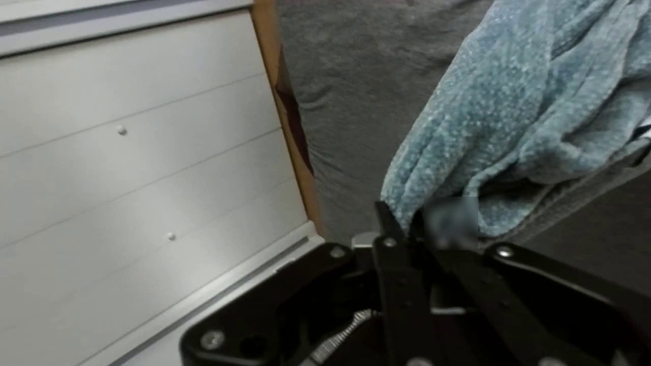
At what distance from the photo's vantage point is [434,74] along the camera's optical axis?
922mm

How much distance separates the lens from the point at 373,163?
1269mm

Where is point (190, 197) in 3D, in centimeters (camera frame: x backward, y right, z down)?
(-256.5, -94.6, 9.0)

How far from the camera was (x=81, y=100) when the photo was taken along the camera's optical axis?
1.928 m

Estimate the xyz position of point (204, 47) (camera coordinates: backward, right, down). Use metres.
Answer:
(-2.240, -0.740, -0.825)

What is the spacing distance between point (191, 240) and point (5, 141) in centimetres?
123.2

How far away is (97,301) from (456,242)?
2837 mm

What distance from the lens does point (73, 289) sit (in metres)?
2.270

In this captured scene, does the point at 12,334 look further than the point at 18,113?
Yes

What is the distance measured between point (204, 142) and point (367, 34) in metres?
1.712

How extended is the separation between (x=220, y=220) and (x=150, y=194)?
0.587m

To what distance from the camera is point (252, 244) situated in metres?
3.153

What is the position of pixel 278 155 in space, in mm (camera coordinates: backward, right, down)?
(-2947, -388, -234)

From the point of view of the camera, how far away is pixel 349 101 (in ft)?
4.013

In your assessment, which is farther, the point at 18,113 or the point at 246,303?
the point at 18,113

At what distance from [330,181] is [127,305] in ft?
6.262

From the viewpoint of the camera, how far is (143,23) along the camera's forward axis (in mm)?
1957

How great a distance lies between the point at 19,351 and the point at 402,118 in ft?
8.527

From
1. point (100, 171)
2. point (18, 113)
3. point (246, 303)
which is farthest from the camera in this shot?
point (100, 171)

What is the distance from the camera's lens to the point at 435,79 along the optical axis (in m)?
0.925

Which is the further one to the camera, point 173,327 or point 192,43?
point 173,327

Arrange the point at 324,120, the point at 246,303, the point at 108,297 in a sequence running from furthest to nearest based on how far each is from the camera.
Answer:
the point at 108,297
the point at 324,120
the point at 246,303

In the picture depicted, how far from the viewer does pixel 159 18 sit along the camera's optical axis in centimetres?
200.3
